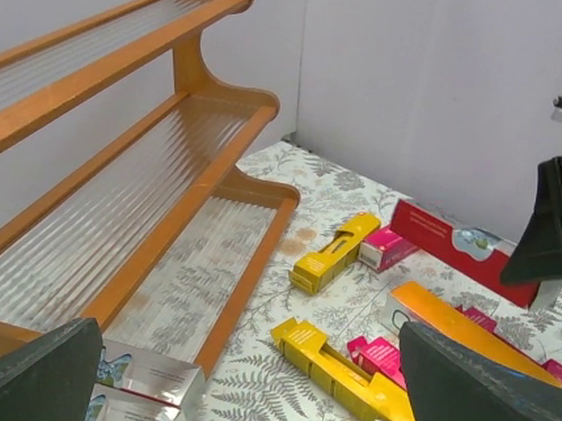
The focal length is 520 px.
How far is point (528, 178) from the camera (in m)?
0.725
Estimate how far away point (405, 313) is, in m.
0.554
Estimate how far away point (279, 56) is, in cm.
87.7
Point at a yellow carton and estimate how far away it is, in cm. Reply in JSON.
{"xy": [375, 396], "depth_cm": 47.0}
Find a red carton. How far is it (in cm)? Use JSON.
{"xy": [477, 252], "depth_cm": 51.3}
